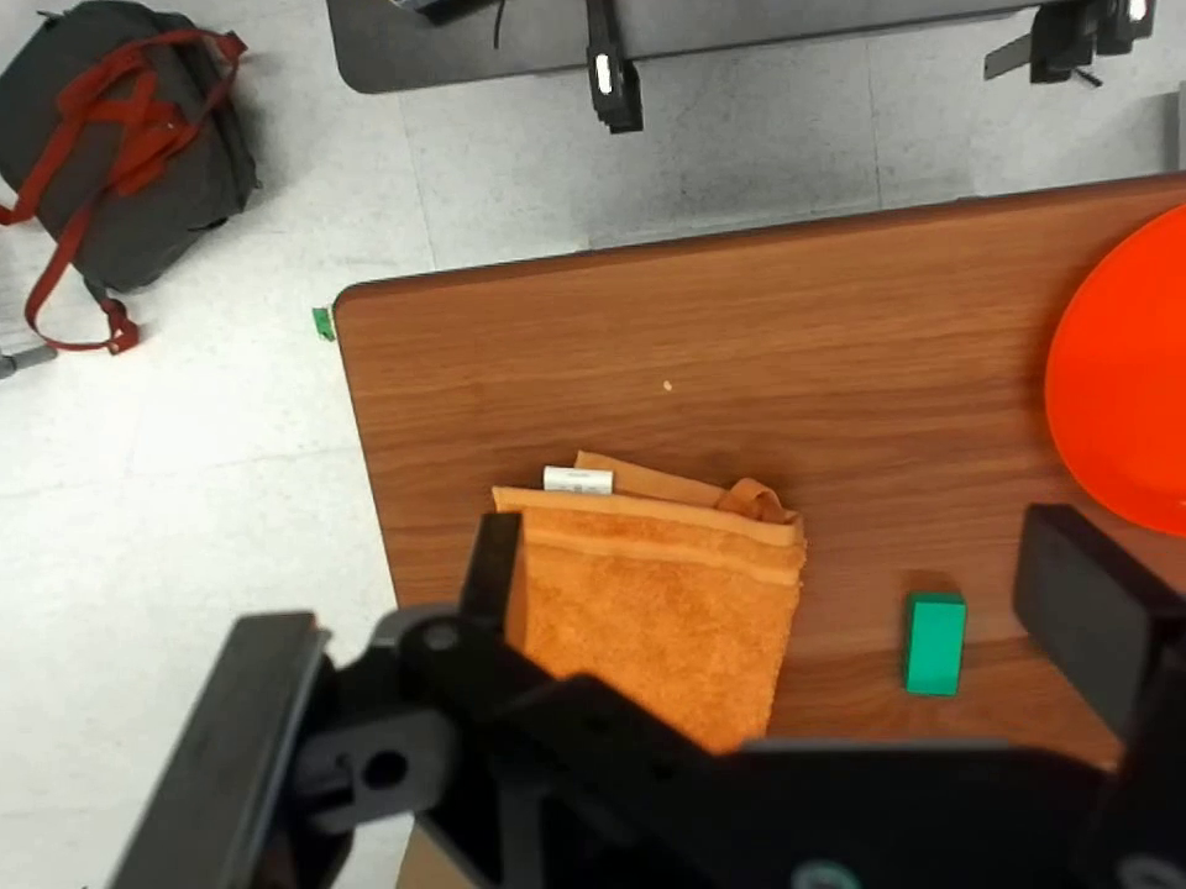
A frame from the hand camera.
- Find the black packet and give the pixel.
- I'd need a view that shows the black packet, and this one doesn't.
- Do you see a green block anywhere?
- Yes
